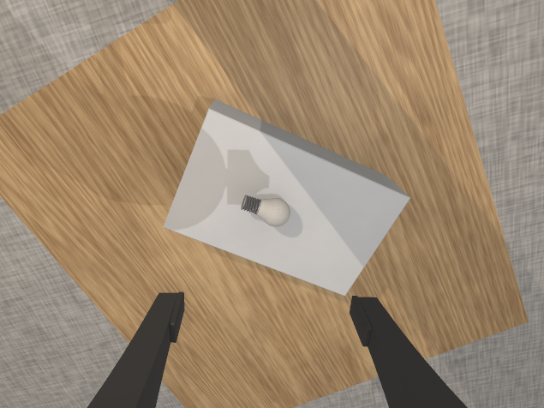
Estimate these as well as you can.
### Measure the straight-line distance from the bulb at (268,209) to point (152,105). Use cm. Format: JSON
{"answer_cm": 13.4}

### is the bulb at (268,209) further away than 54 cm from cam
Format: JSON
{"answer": false}

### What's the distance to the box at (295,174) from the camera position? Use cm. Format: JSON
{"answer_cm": 26.6}

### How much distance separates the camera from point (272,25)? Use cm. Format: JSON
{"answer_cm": 27.4}

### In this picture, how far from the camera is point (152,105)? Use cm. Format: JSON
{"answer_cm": 29.1}

